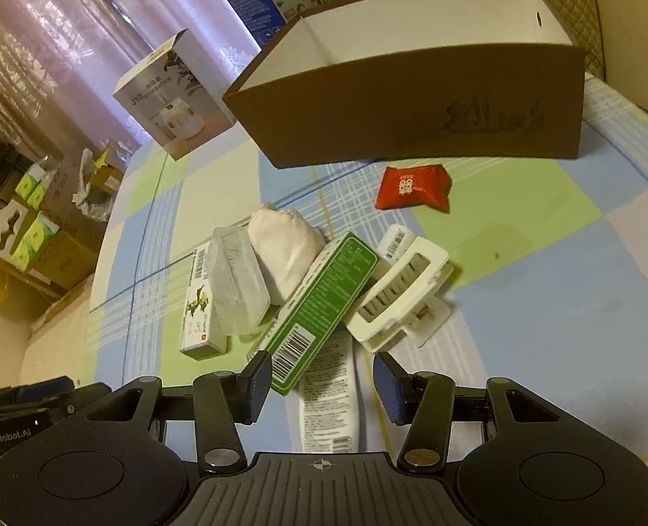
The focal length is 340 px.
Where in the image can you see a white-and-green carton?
(196, 308)

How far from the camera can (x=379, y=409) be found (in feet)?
0.69

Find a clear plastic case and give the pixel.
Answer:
(238, 278)

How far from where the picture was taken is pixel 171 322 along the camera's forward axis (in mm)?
350

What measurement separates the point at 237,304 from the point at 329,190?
14.9 cm

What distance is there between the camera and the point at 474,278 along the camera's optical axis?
23.3 cm

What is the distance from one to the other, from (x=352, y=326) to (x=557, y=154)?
240mm

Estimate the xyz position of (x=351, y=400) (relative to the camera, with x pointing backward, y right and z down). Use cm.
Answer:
(-21.5, 1.8, 9.2)

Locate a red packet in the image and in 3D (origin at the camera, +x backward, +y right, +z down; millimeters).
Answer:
[413, 188], at (-276, 75, -63)

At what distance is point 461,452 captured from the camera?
16.9cm

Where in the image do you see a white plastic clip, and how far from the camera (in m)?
[402, 297], 0.221 m

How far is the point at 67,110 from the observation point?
1.22m

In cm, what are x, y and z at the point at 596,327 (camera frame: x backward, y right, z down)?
(-17.2, 18.2, 4.0)

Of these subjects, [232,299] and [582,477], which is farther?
[232,299]

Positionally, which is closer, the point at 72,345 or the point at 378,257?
the point at 378,257

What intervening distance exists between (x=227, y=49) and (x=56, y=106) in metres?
0.92

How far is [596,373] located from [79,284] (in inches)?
59.33

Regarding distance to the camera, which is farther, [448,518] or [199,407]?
[199,407]

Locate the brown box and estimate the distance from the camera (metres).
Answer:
[436,112], 0.262 metres

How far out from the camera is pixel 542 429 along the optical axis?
0.06 m

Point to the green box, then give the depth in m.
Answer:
(322, 308), 0.219 m

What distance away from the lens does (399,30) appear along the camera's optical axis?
0.40 metres

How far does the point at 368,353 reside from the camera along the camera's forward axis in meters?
0.24
